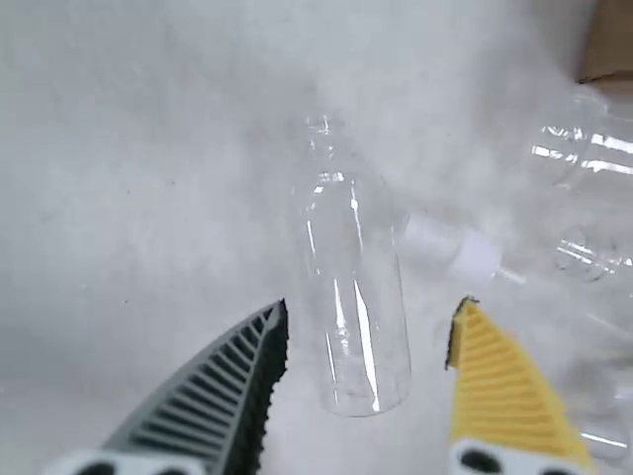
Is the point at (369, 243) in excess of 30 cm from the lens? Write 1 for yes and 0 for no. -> 0
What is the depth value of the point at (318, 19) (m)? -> 0.160 m
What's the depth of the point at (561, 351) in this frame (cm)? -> 20.3 cm
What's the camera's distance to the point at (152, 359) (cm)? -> 20.0 cm
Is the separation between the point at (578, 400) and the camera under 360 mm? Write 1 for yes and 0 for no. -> 1
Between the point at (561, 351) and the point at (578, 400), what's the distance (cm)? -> 2.9 cm
